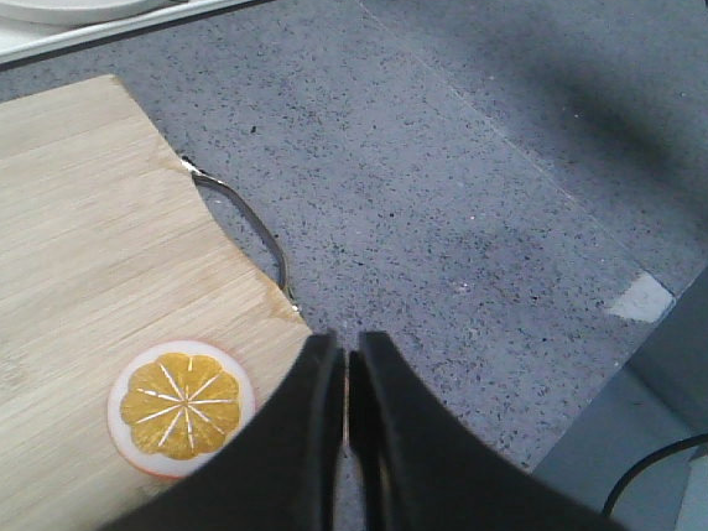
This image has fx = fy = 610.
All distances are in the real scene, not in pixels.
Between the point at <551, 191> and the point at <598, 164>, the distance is 6 cm.
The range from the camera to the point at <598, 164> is 44 cm.
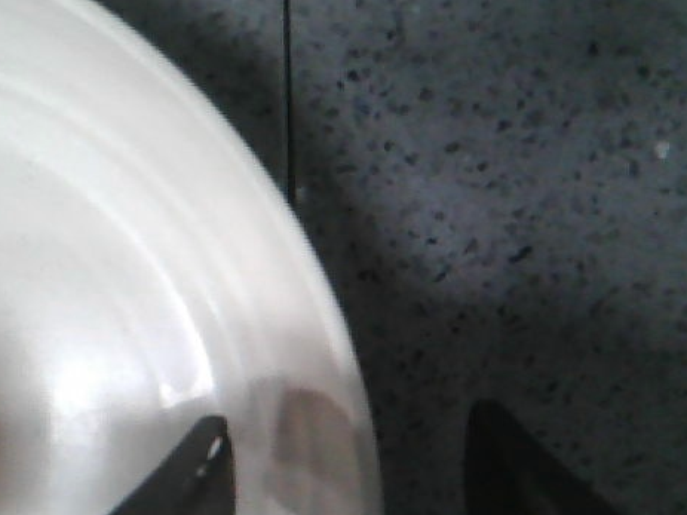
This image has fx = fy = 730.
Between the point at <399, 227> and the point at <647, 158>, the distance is 5 cm.
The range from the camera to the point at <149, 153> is 13 cm.
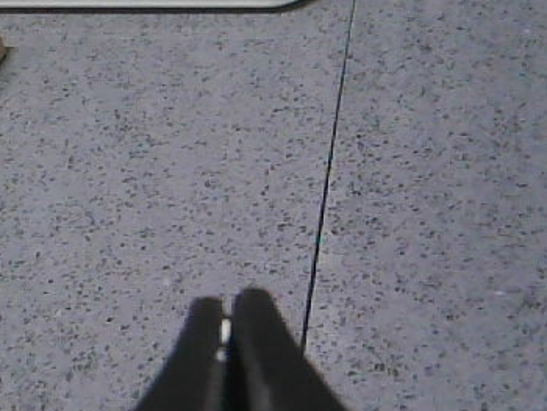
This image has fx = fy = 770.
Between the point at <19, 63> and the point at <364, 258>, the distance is 25 cm.
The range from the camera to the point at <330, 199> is 35 cm.
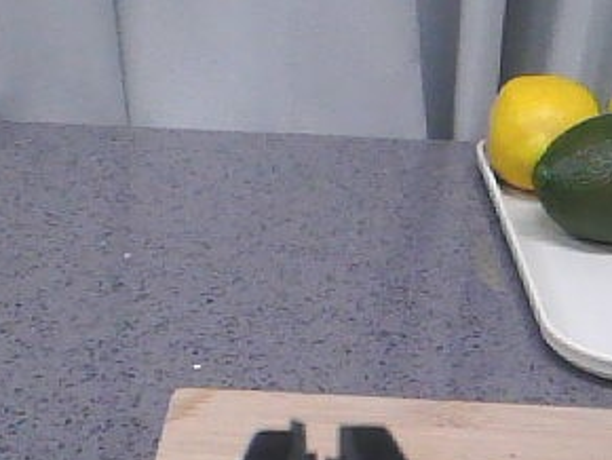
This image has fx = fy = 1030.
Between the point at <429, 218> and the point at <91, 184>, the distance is 19 cm.
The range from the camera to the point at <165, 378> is 40 cm.
